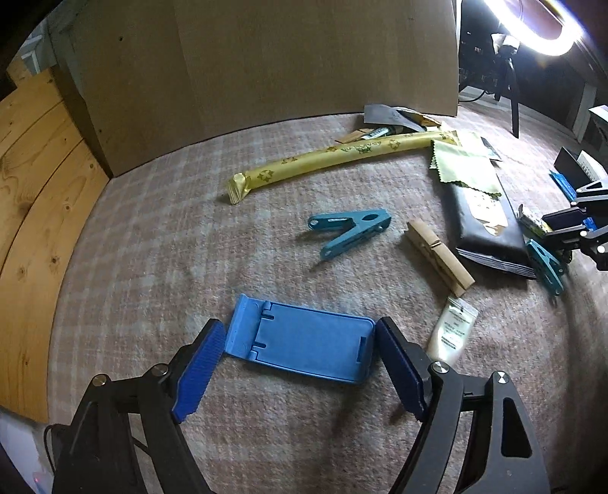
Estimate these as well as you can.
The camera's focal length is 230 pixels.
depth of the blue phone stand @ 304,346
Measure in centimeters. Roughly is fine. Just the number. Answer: 11
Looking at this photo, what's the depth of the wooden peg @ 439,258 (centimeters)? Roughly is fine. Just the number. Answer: 12
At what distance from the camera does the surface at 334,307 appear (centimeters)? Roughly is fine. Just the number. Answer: 13
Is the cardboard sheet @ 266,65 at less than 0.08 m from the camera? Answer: No
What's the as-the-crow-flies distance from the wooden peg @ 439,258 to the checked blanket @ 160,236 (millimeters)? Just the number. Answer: 213
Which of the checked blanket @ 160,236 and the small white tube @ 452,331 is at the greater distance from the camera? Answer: checked blanket
